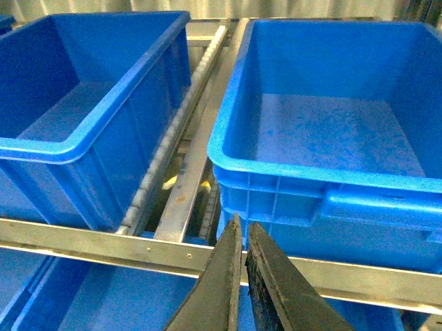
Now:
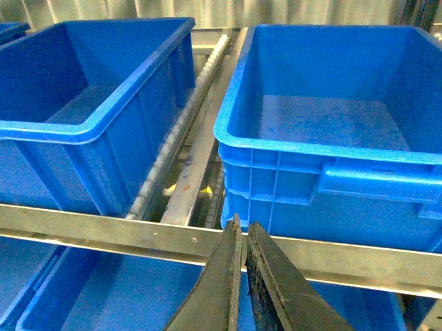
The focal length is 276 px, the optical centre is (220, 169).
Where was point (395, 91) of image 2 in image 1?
[399, 91]
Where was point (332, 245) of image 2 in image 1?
[333, 264]
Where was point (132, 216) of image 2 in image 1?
[125, 228]
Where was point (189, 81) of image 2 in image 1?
[185, 78]
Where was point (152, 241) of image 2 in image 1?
[146, 255]
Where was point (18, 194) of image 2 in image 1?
[3, 206]
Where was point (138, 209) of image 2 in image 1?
[131, 220]
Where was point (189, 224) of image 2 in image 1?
[183, 240]
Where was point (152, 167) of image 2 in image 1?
[146, 174]
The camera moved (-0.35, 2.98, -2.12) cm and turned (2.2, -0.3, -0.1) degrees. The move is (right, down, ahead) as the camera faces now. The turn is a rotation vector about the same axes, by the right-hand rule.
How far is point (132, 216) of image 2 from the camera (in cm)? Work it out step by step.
In image 1: (125, 228)
Lens distortion: small
Without the rotation = (125, 228) rotated by (-2.2, 0.3, 0.1) degrees = (126, 239)
Disparity in y = 239 - 216 = 23 px
Pixels from centre = 239 - 169 = 70 px
Depth = (focal length * move down - pixels from centre * move ahead) / disparity = (276 * 2.98 - 70 * (-2.12)) / 23 = (822.48 - (-148.4)) / 23 = 970.88 / 23 = 42.2 cm
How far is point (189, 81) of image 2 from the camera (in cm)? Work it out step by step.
In image 1: (185, 78)
Lens distortion: small
Without the rotation = (185, 78) rotated by (-2.2, 0.3, 0.1) degrees = (187, 90)
Disparity in y = 90 - 81 = 9 px, too small to triangulate
Depth by eye ≈ 70.4 cm
